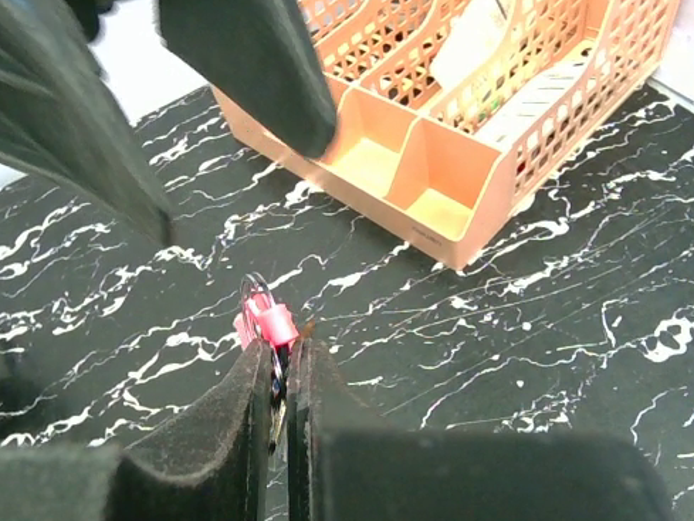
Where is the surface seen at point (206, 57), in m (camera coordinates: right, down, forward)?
(-0.040, -0.058, 0.159)

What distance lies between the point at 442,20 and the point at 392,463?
1.921 feet

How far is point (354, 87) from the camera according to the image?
0.507 meters

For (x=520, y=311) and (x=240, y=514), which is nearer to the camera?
(x=240, y=514)

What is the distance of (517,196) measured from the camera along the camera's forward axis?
0.495m

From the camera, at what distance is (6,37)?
0.355ft

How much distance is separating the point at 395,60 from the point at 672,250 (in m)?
0.290

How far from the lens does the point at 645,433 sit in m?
0.376

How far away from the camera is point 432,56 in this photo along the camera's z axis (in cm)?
57.4

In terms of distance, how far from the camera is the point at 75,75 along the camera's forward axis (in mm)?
103

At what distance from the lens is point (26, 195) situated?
669mm

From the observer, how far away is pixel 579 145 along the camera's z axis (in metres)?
0.538

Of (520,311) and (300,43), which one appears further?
(520,311)

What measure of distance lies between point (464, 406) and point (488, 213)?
157 mm

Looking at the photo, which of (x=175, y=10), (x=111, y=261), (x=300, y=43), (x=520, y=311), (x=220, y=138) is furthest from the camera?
(x=220, y=138)

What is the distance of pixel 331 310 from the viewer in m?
0.483

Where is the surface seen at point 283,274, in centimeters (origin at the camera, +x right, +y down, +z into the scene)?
(-6.0, 1.3, 51.7)

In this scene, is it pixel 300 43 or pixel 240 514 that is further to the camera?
pixel 300 43

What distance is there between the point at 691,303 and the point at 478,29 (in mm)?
311

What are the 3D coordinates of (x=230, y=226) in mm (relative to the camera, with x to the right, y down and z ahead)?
(-119, -34, 566)

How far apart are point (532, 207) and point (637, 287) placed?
0.111 meters

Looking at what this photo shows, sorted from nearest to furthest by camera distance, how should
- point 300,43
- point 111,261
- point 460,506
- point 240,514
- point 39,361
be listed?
point 460,506
point 240,514
point 300,43
point 39,361
point 111,261

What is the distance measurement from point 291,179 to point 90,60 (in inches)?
19.14
